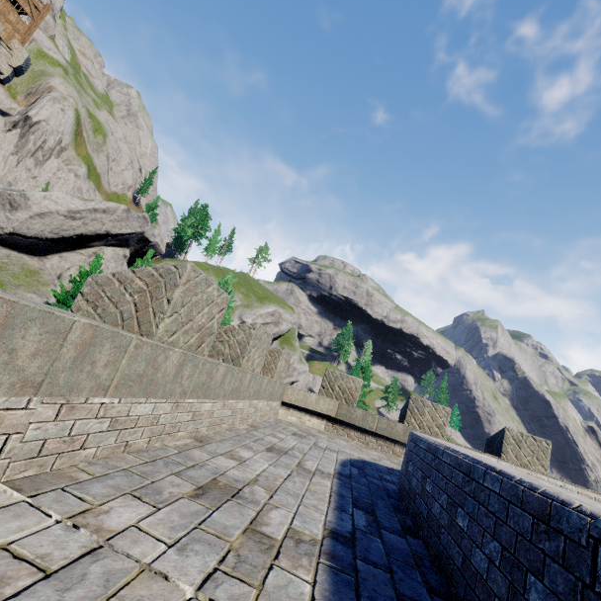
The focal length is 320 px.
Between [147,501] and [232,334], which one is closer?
[147,501]

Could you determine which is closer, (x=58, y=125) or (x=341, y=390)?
(x=341, y=390)

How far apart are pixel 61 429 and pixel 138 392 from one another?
726mm

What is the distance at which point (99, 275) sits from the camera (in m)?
3.78

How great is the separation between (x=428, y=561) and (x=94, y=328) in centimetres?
351

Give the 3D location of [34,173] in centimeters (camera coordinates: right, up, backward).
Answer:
(-3995, 1899, -4728)

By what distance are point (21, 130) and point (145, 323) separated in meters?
64.2

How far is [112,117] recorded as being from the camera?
7042 cm

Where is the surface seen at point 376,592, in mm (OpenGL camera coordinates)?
(506, -1966, -2122)

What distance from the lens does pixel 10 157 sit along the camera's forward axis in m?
45.6

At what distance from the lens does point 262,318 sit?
153 ft

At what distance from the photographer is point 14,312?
1722 millimetres

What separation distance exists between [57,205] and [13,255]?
6.88 m

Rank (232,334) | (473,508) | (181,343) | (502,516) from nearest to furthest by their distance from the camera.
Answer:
(502,516)
(473,508)
(181,343)
(232,334)

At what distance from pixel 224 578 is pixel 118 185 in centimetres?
7538

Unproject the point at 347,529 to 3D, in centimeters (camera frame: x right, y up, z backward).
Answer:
(45, -221, -305)

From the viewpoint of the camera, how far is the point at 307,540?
258cm

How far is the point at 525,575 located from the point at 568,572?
367mm

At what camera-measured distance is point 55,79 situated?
54.3 metres

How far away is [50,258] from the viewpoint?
35.5 meters

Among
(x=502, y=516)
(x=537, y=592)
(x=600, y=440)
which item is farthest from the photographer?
(x=600, y=440)

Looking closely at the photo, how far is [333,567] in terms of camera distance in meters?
2.24

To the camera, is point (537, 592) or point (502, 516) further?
point (502, 516)
